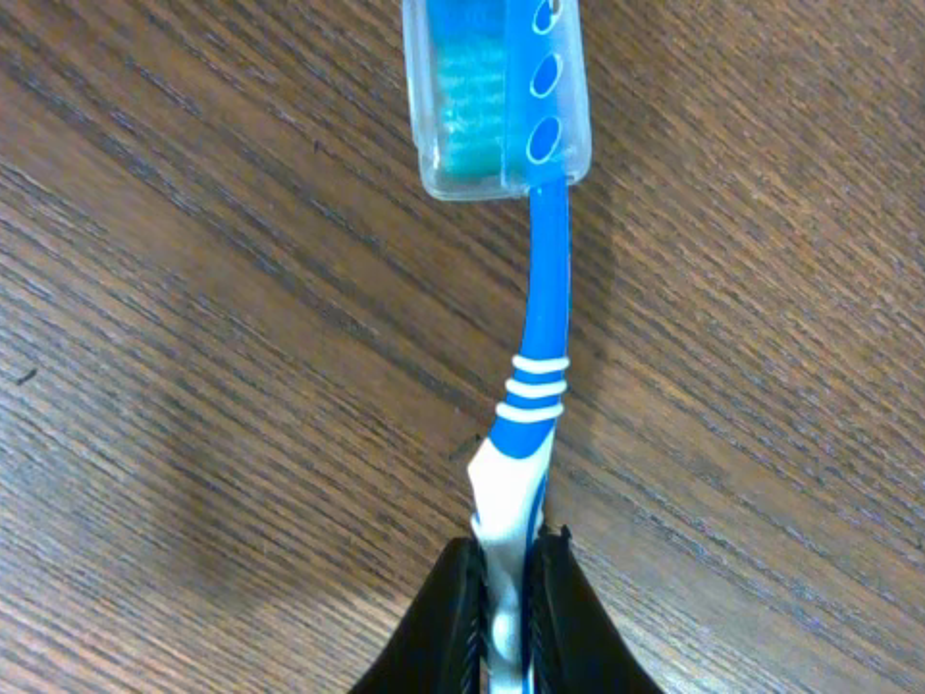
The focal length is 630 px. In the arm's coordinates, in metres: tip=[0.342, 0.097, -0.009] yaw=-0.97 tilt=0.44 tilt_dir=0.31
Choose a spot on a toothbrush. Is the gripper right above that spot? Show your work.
Toothbrush: pixel (492, 49)
Going straight down, the gripper lands at: (506, 569)
Offset right in the picture ≈ -0.004 m
Offset up in the picture ≈ 0.074 m
Picture right, in the arm's axes = (cos(yaw), sin(yaw)) = (cos(-0.97), sin(-0.97)) = (0.565, -0.825)
Picture up, in the arm's axes = (-sin(yaw), cos(yaw)) = (0.825, 0.565)
Move = offset right × picture right + offset up × picture up = -0.004 × (0.565, -0.825) + 0.074 × (0.825, 0.565) = (0.059, 0.045) m
Target = tip + move = (0.342, 0.097) + (0.059, 0.045) = (0.401, 0.142) m
Length of the move = √(0.059² + 0.045²) = 0.074 m
Lined up (within 0.02 m)? 0.074 ≥ 0.02, so no
